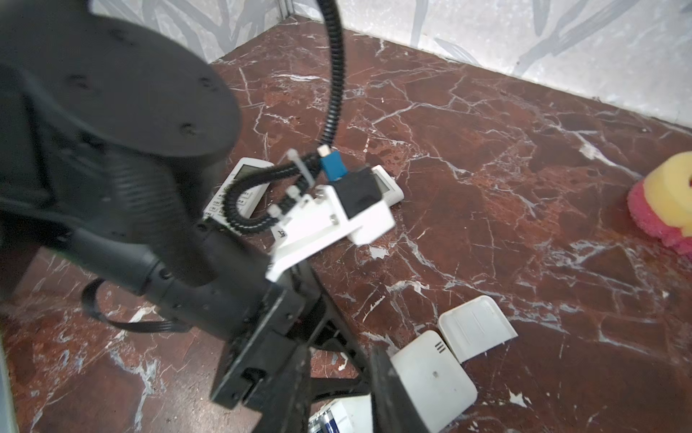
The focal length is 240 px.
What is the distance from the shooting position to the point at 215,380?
0.427 feet

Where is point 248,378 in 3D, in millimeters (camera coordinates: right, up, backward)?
(-45, -76, -124)

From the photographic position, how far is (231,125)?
0.10 m

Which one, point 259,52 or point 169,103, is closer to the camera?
point 169,103

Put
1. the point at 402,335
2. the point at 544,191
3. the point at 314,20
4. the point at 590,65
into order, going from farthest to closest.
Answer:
1. the point at 314,20
2. the point at 590,65
3. the point at 544,191
4. the point at 402,335

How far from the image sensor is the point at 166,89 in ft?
0.28

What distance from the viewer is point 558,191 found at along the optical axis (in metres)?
0.28

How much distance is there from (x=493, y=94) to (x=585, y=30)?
0.427 feet

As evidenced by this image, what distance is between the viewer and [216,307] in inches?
5.33

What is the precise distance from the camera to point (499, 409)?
189mm

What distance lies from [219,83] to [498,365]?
0.885 feet

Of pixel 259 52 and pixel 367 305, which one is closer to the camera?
pixel 367 305

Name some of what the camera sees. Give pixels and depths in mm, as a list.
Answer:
- remote (431, 374): 191 mm

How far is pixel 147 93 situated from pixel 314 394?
0.17 metres

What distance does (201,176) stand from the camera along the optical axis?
0.09m

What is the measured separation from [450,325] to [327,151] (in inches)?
6.94

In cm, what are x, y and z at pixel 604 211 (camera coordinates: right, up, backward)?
(28.7, 0.6, -26.1)

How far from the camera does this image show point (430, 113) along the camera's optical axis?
373mm
